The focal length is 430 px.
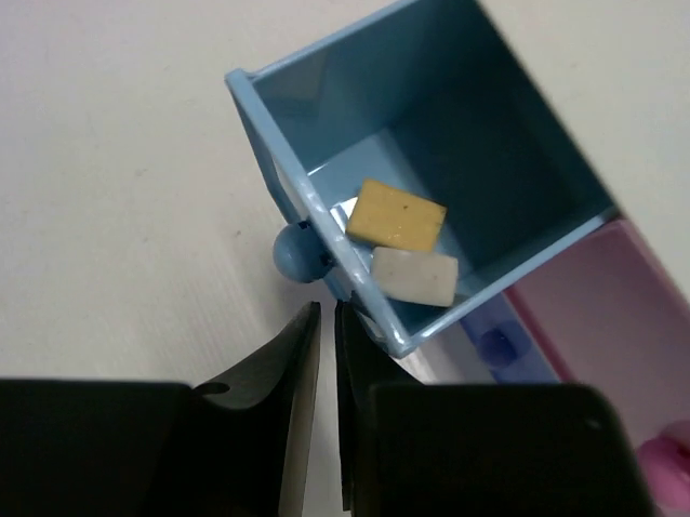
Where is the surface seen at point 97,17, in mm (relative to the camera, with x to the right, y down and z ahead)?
(-159, -155, 272)

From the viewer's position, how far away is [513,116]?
0.548ft

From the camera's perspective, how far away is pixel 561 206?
0.522ft

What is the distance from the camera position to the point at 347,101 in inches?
5.36

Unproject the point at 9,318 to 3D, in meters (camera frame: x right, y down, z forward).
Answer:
(-0.187, 0.033, 0.232)

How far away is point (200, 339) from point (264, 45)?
7.43 inches

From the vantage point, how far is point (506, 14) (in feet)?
0.327

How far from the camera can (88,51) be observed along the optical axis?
10.50 inches

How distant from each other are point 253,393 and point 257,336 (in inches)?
6.67

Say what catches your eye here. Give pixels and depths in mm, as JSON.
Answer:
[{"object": "pale block", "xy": [415, 276], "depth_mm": 120}, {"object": "knob", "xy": [296, 255], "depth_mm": 124}, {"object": "yellow block", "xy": [399, 213], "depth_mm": 151}]

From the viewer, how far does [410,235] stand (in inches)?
5.89

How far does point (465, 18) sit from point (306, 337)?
4.26 inches

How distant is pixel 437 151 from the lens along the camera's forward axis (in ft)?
0.551

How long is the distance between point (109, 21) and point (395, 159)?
0.230 m

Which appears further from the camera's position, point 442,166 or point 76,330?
point 76,330

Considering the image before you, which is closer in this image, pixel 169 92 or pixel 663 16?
pixel 663 16

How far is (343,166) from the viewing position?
0.167 m

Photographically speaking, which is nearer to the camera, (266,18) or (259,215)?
(259,215)
